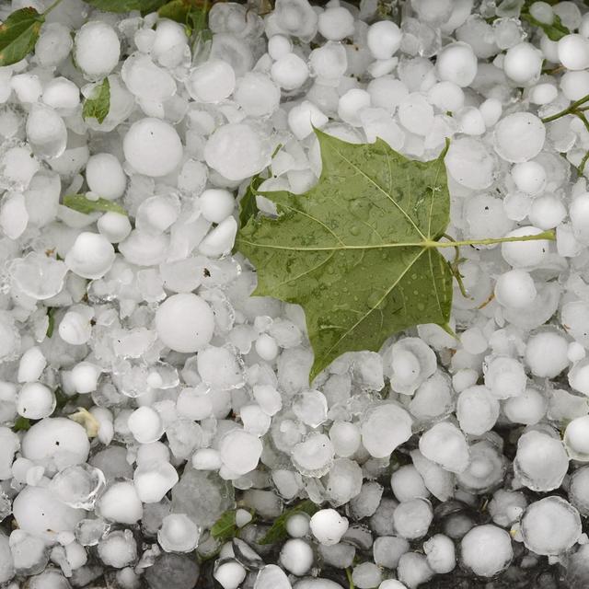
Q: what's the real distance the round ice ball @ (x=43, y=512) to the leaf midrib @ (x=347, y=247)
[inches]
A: approx 6.7 inches
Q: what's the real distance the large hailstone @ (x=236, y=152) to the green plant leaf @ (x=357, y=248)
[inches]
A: approx 2.6 inches
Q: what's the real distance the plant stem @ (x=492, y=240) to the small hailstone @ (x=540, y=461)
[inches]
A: approx 3.7 inches
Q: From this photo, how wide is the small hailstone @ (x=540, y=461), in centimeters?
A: Maybe 2.3 centimeters.
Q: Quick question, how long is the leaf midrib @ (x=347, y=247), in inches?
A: Roughly 3.3 inches.
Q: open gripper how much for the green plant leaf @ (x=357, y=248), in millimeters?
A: About 99 millimeters, judging by the image.
